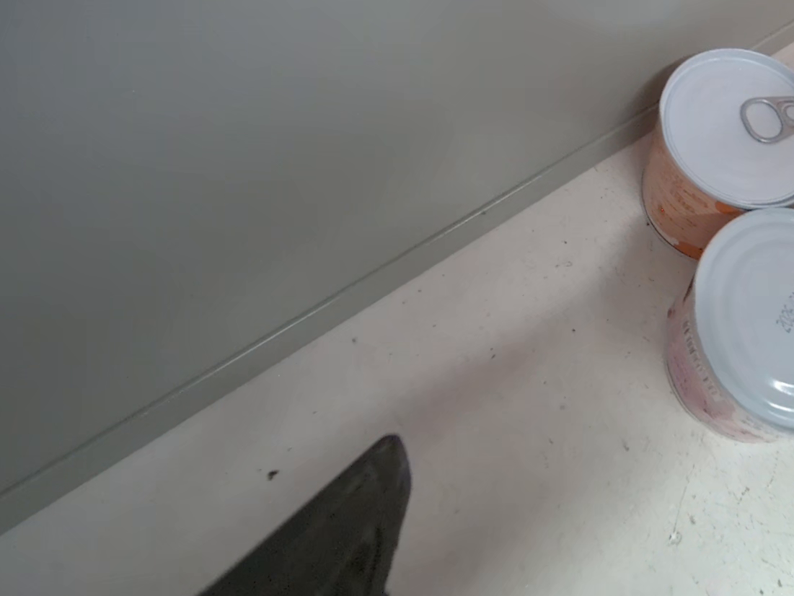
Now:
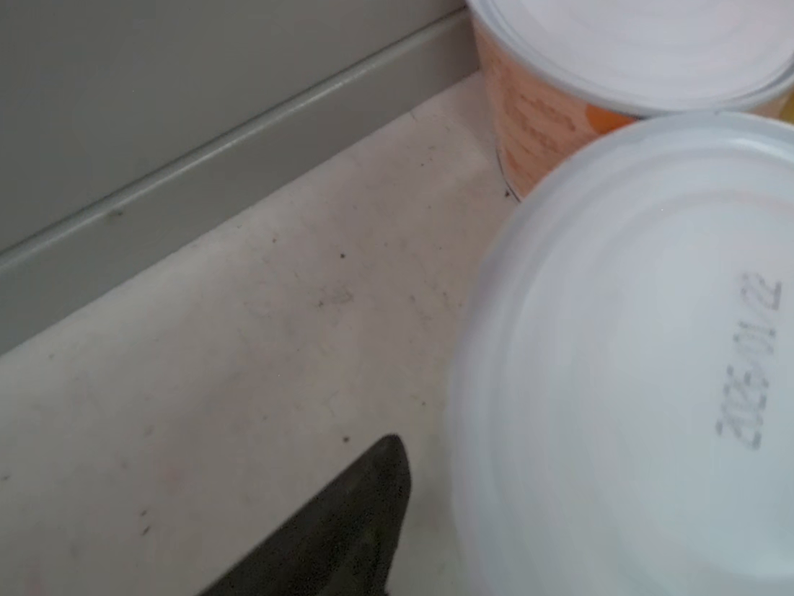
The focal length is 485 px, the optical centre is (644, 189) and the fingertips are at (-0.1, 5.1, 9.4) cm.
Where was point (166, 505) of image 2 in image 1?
[500, 347]
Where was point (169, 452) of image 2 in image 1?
[498, 324]
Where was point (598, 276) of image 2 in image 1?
[728, 271]
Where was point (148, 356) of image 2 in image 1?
[483, 280]
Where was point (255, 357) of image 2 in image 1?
[530, 287]
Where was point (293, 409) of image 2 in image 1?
[549, 313]
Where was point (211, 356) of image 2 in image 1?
[510, 284]
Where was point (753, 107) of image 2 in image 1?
[790, 205]
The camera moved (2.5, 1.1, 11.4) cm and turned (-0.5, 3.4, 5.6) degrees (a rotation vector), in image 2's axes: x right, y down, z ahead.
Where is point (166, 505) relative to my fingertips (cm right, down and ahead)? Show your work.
Same point in image 1: (500, 347)
Lens distortion: small
Without the rotation = (500, 347) rotated by (0.5, -3.4, -5.6) degrees = (485, 360)
Shift in x = 485 - 166 = 319 px
Pixels from centre = 485 - 644 = -159 px
Depth = (focal length * move right - pixels from centre * move ahead) / shift = (485 * 2.5 - (-159) * 11.4) / 319 = (1212.5 - (-1812.6)) / 319 = 3025.1 / 319 = 9.5 cm
Right of the camera: about -9.4 cm
Down from the camera: about 5.8 cm
Offset = (right, down, depth) - fingertips = (-9.4, 5.8, 9.5) - (-0.1, 5.1, 9.4) = (-9.3, 0.7, 0.1) cm
Would the fingertips close on that exact spot? no
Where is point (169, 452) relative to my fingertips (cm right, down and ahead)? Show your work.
Same point in image 1: (498, 324)
Lens distortion: small
Without the rotation = (498, 324) rotated by (0.5, -3.4, -5.6) degrees = (481, 337)
Shift in x = 481 - 169 = 312 px
Pixels from centre = 481 - 644 = -163 px
Depth = (focal length * move right - pixels from centre * move ahead) / shift = (485 * 2.5 - (-163) * 11.4) / 312 = (1212.5 - (-1858.2)) / 312 = 3070.7 / 312 = 9.8 cm
Right of the camera: about -9.7 cm
Down from the camera: about 5.0 cm
Offset = (right, down, depth) - fingertips = (-9.7, 5.0, 9.8) - (-0.1, 5.1, 9.4) = (-9.6, -0.1, 0.4) cm
Would the fingertips close on that exact spot? no
